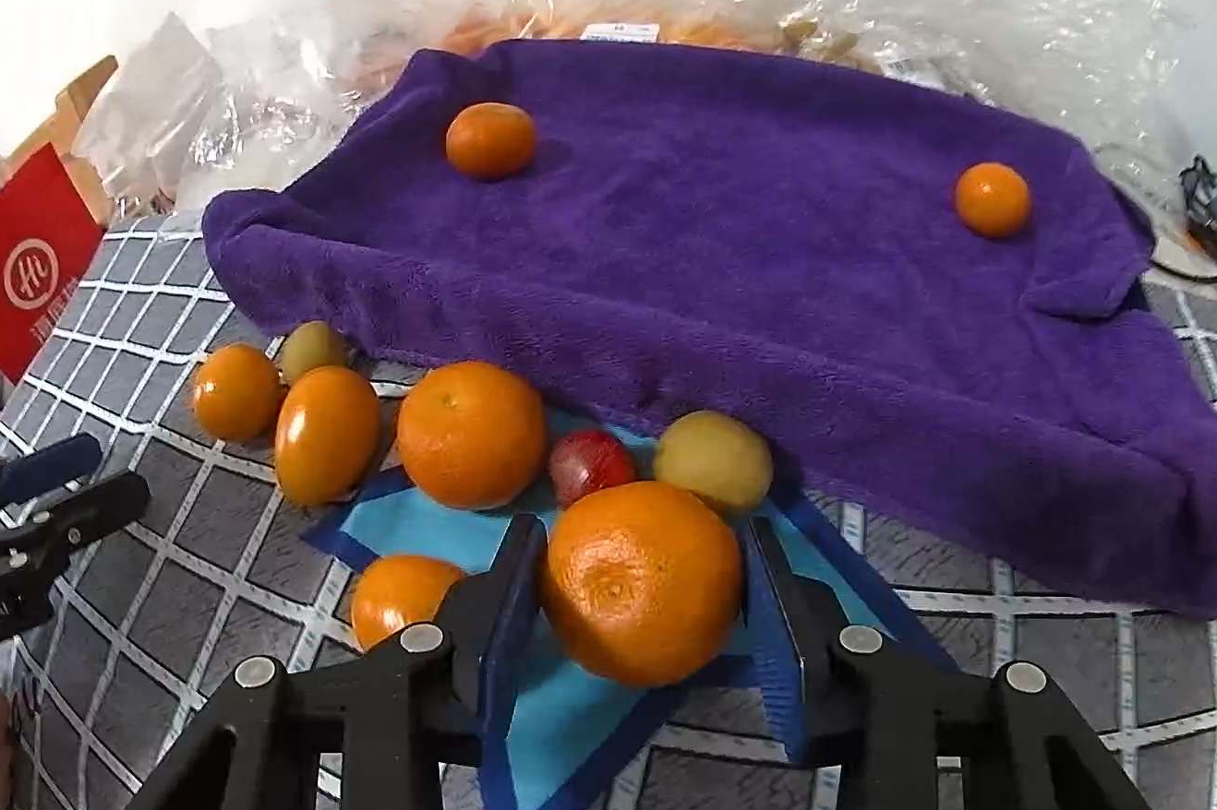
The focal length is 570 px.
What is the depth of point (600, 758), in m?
0.10
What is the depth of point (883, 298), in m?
0.18
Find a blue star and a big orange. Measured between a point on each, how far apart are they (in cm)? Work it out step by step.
Blue star: pixel (557, 700), depth ≈ 11.3 cm
Big orange: pixel (642, 582), depth ≈ 9.6 cm
Gap in the image plane ≈ 4.1 cm
Depth gap = 11.3 - 9.6 = 1.7 cm
Total distance = √(gap in the image plane² + depth gap²) = √(4.1² + 1.7²) = 4.4 cm
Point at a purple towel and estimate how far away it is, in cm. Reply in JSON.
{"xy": [769, 276], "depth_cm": 18.7}
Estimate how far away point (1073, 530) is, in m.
0.11
